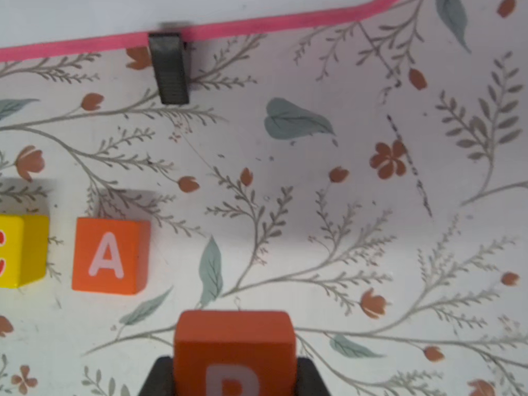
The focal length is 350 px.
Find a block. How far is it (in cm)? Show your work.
Location: (233, 349)
Opposite edges: (175, 386), (294, 386)
Size in pixels = 294 - 175 = 119 px
True size ≈ 2.7 cm
Distance from the camera = focal length · true size / size in pixels = 350 · 2.7 / 119 = 7.9 cm
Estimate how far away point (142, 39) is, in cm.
15.2
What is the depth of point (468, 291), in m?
0.153
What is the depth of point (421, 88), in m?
0.161
